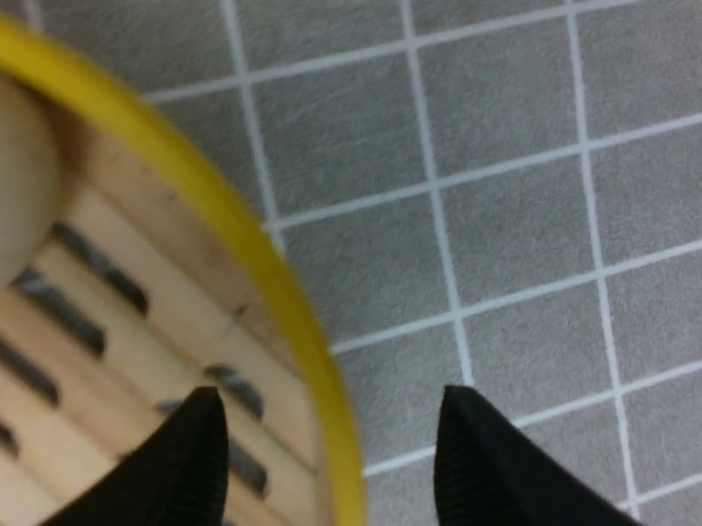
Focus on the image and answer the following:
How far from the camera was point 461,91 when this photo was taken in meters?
0.188

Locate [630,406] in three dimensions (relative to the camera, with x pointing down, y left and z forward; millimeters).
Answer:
(46, -89, 215)

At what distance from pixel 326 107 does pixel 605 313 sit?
107mm

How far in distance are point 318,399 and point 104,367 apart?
0.181 feet

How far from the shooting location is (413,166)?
0.188 m

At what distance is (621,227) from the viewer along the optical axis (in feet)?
0.676

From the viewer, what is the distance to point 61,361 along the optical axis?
0.481ft

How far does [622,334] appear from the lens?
21.1 cm

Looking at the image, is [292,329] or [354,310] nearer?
[292,329]

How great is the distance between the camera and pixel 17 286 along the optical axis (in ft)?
0.477

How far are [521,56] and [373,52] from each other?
43mm

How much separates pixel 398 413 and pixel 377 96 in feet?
0.301

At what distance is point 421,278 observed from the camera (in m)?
0.193

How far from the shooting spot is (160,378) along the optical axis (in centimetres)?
15.2

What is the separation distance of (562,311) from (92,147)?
0.142m

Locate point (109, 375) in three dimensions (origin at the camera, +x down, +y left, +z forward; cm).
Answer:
(2.6, 5.6, 15.0)

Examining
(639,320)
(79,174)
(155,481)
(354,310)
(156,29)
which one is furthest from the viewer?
(639,320)

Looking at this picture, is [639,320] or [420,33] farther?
[639,320]

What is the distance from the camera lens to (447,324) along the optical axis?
7.73 inches

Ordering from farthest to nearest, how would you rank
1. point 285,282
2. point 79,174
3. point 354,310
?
point 354,310 > point 79,174 > point 285,282

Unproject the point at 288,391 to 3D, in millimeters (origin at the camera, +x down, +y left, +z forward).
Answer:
(31, 15, 159)

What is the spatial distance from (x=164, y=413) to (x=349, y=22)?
0.112 meters

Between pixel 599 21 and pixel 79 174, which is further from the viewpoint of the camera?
pixel 599 21
